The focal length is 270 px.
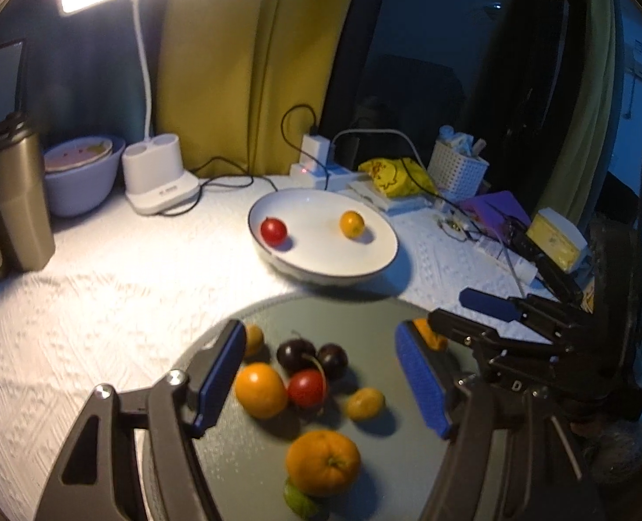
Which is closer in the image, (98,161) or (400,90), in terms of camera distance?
(98,161)

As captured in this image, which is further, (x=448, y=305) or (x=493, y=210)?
(x=493, y=210)

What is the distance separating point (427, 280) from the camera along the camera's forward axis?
31.7cm

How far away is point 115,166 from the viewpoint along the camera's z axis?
26.8 centimetres

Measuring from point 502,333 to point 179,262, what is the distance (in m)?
0.38

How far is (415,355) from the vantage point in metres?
0.09

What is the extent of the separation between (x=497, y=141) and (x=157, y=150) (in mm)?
1154

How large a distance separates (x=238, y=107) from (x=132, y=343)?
34.0 centimetres

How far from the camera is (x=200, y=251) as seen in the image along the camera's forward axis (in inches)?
10.74

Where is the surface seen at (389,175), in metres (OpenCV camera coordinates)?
(0.114, -0.142, 0.423)

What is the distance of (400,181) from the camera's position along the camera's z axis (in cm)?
41.3

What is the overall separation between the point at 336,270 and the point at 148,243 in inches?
8.50

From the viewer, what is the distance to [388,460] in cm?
14.6

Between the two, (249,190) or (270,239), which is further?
(249,190)

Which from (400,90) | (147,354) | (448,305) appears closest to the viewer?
(147,354)

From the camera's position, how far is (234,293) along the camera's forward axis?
0.790ft

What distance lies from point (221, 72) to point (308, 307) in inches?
12.95

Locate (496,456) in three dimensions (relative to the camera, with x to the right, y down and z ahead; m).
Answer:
(0.150, 0.168, 0.147)

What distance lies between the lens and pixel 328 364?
0.18 meters

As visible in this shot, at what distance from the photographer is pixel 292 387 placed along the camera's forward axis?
6.33 inches

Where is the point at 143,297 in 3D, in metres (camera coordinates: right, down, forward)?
(-0.163, 0.034, 0.207)

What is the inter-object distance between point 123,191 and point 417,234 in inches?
18.18

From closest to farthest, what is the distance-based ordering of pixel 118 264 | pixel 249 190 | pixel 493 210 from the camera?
pixel 118 264 → pixel 249 190 → pixel 493 210
